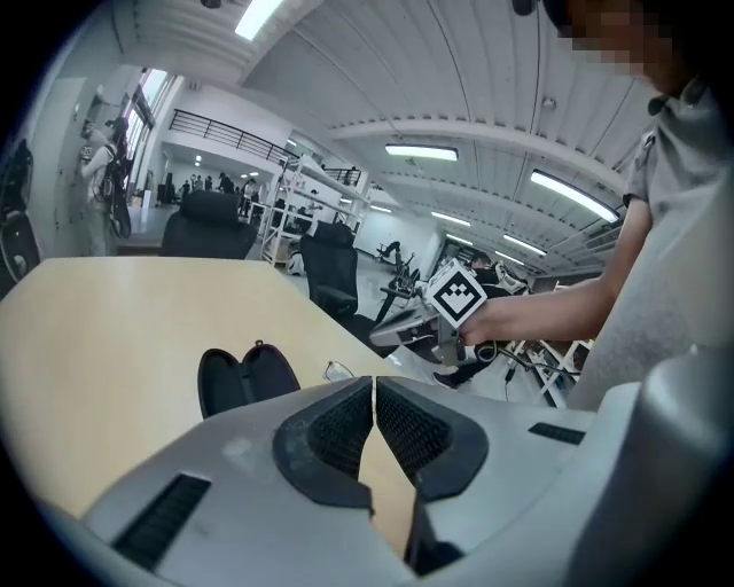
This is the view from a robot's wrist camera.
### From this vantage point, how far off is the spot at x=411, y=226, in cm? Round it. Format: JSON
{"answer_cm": 463}

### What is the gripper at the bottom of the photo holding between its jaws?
It isn't holding anything; nothing is between its jaws.

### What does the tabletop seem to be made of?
It seems to be made of light-coloured wood or a wood-look laminate.

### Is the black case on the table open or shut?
Open

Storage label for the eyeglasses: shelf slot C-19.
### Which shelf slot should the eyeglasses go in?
The eyeglasses should go in shelf slot C-19.

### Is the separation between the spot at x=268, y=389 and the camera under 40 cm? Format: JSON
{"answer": true}

